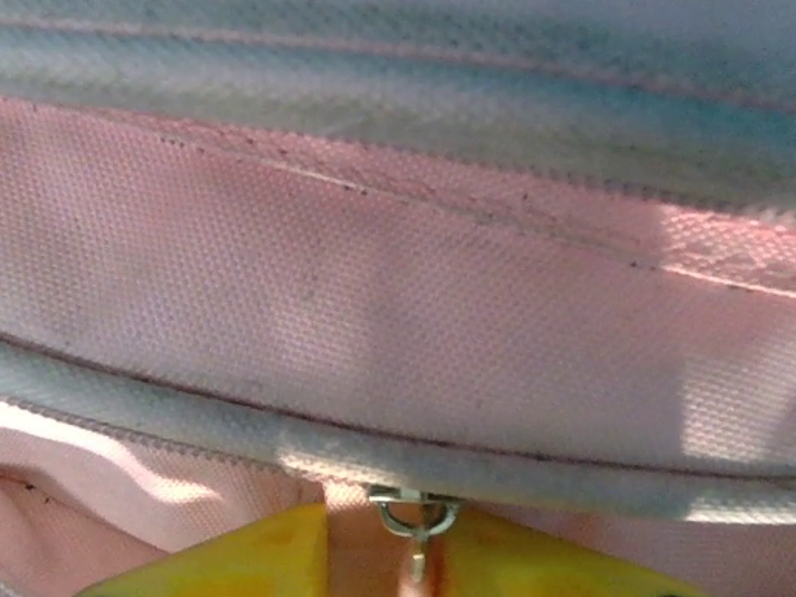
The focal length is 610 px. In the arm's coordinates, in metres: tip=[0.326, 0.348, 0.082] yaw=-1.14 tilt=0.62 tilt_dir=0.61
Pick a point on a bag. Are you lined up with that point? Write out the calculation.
Bag: pixel (261, 225)
Going straight down, the gripper lands at: (380, 535)
Error right in the image ≈ -0.008 m
Error up in the image ≈ 0.040 m
Image right, in the arm's axes = (cos(yaw), sin(yaw)) = (cos(-1.14), sin(-1.14)) = (0.418, -0.909)
Image up, in the arm's axes = (-sin(yaw), cos(yaw)) = (0.909, 0.418)
Move = error right × image right + error up × image up = -0.008 × (0.418, -0.909) + 0.040 × (0.909, 0.418) = (0.033, 0.024) m
Goal = tip + move = (0.326, 0.348) + (0.033, 0.024) = (0.359, 0.372) m
Distance to move = √(0.033² + 0.024²) = 0.041 m
Lined up (within 0.02 m)? 0.041 ≥ 0.02, so no
